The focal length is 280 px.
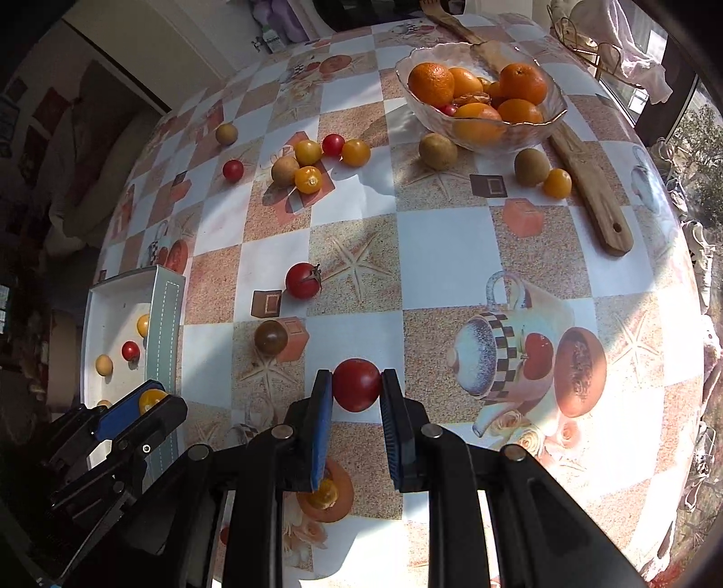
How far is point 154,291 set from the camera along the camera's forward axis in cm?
19.0

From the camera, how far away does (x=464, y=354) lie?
0.147 meters

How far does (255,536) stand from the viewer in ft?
0.133

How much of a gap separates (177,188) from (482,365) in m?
0.372

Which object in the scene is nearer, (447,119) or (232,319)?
(447,119)

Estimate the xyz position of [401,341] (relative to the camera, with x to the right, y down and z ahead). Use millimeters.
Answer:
(27, 19, 160)

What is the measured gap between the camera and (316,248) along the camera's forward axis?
7.45 inches

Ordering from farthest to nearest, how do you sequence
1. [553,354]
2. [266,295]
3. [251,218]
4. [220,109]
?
[220,109] → [251,218] → [266,295] → [553,354]

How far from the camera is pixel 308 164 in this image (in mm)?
202

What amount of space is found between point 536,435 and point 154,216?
1.461 feet

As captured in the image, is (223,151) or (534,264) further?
(223,151)

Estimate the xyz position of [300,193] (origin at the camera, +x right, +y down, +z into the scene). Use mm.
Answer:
(-43, -92, 206)

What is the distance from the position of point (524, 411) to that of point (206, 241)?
11.14 inches

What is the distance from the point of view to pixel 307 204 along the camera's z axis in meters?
0.201

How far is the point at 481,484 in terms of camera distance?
0.064m

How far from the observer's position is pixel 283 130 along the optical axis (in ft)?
0.768

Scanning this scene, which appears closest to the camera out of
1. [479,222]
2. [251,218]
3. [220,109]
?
[479,222]

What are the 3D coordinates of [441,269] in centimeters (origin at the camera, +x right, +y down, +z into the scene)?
(5.2, -2.4, 16.1)

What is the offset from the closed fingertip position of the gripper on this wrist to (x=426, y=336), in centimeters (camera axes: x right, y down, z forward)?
(4.0, -2.1, 2.6)

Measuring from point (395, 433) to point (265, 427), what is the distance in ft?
0.417

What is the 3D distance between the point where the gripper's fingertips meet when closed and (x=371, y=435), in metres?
0.046

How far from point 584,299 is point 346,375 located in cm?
15.0

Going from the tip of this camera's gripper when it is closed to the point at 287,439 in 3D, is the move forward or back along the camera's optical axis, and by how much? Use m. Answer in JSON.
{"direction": "back", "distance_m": 0.055}

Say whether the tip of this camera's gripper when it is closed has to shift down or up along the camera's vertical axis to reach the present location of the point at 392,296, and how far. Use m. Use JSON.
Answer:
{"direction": "up", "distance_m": 0.044}

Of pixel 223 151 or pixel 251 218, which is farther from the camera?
pixel 223 151

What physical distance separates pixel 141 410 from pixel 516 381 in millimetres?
224

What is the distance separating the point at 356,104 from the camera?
214mm
